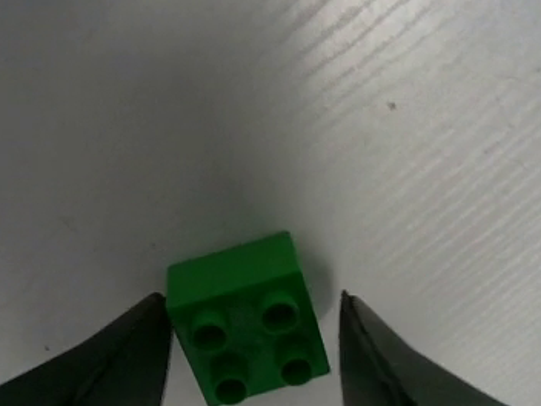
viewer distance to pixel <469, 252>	6 inches
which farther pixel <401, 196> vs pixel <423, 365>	pixel <401, 196>
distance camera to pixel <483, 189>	6 inches
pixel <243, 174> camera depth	6 inches
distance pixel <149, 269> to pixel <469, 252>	3 inches
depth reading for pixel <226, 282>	5 inches
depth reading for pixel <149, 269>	6 inches
